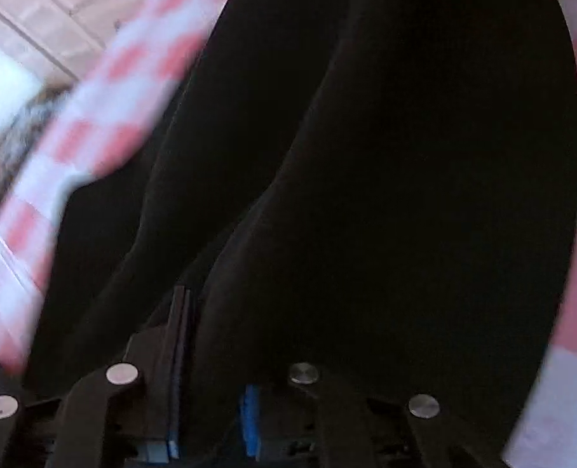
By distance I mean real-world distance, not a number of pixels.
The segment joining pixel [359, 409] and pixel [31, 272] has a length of 33 cm.
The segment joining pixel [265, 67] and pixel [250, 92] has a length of 2 cm.
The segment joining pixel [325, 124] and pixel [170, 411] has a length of 11 cm.
